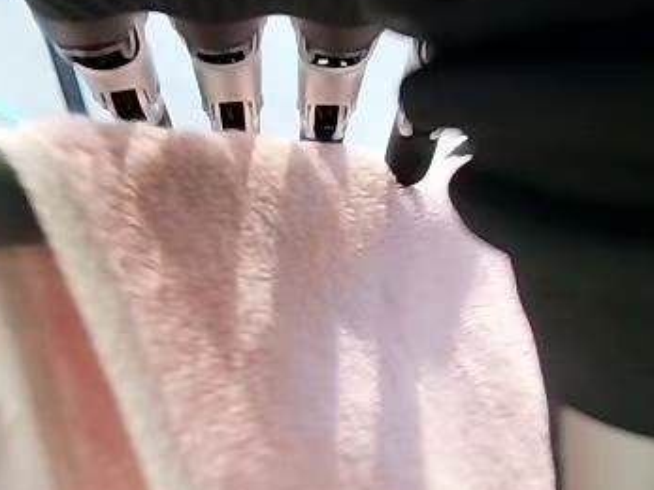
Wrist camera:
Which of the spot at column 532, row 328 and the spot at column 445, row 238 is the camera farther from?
The spot at column 445, row 238
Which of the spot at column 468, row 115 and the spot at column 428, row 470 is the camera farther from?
The spot at column 428, row 470
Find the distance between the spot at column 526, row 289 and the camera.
~7.0 cm
